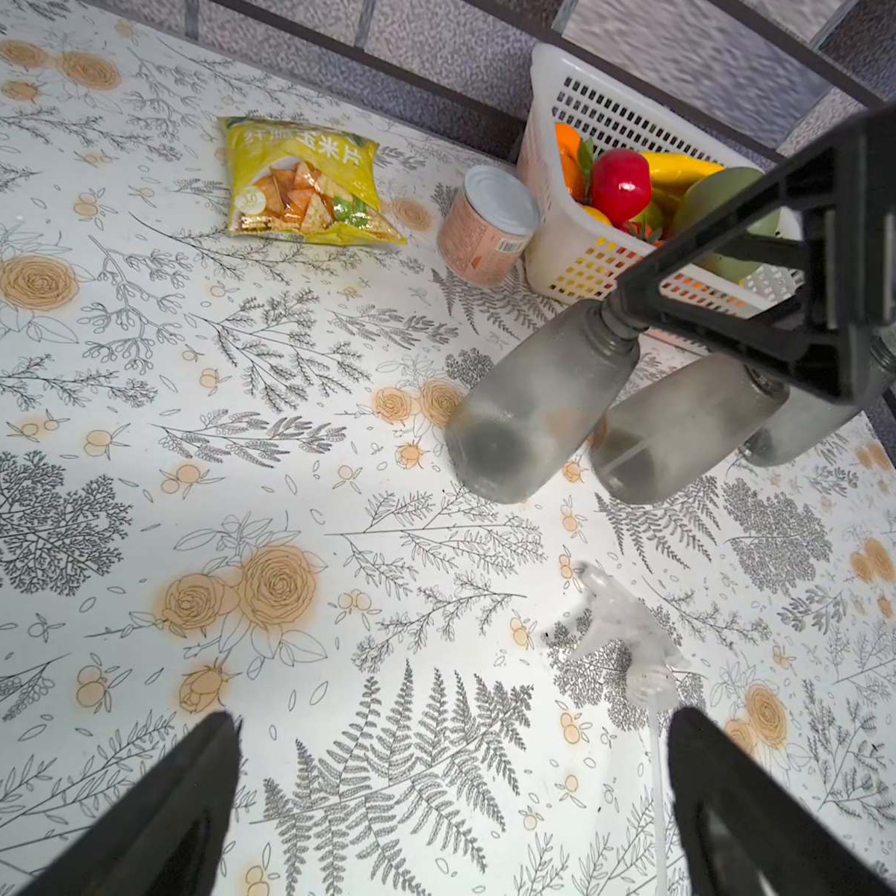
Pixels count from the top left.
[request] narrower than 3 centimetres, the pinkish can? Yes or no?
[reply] No
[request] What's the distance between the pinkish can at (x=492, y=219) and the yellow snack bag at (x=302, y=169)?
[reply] 15.0 centimetres
